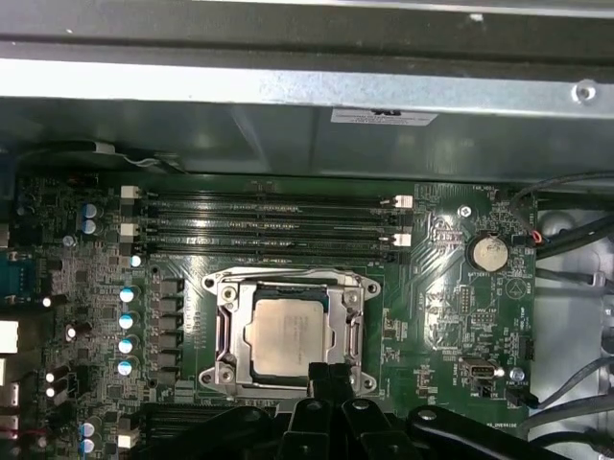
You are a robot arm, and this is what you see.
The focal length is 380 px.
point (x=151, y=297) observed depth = 219 millimeters
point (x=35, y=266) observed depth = 218 millimeters
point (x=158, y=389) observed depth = 220 millimeters
